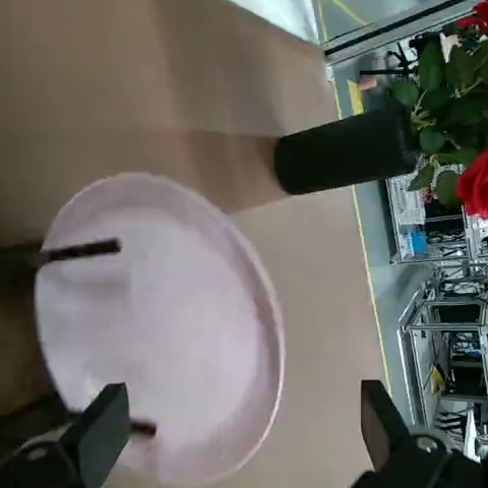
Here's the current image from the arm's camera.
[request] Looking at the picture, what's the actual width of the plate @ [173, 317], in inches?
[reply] 7
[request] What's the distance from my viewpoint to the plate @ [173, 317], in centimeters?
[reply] 24
